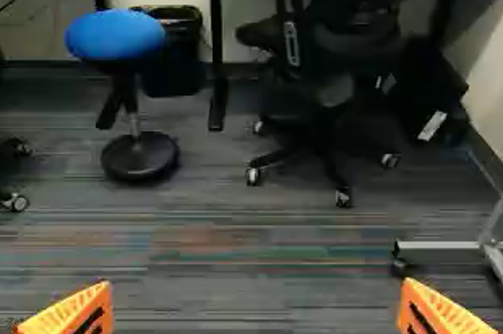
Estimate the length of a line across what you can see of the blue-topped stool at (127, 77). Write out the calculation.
Real size ≈ 61.1 cm
Edge pixels: (107, 10), (157, 178)
Size in pixels = √((157 − 107)² + (178 − 10)²) = 175 px
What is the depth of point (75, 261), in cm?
127.5
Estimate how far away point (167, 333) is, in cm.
108.8
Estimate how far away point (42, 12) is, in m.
2.088
